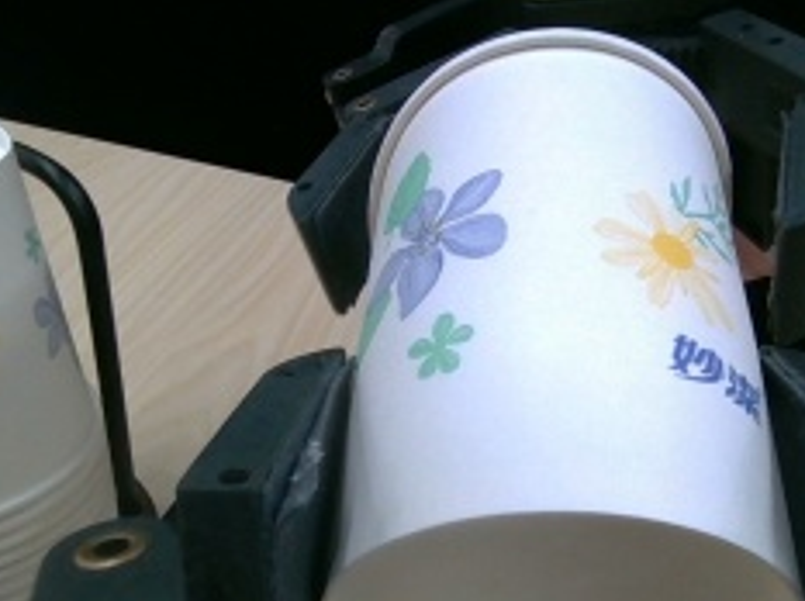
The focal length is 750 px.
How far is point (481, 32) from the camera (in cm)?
19.0
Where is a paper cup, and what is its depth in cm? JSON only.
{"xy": [564, 599], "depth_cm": 7.4}
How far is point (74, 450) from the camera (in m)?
0.198
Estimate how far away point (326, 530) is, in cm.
7.9
